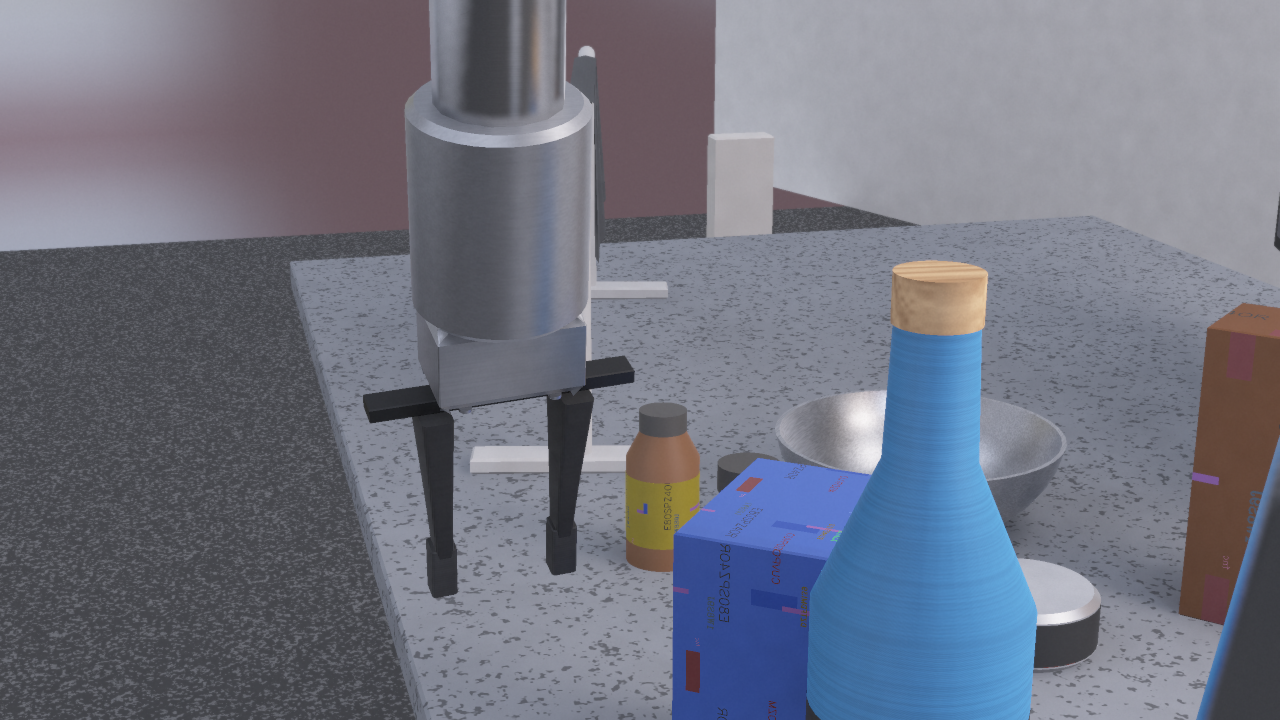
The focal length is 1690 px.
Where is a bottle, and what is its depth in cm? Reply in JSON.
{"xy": [659, 485], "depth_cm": 103.9}
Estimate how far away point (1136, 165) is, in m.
4.633
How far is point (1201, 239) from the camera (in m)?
4.487
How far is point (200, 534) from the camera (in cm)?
293.3
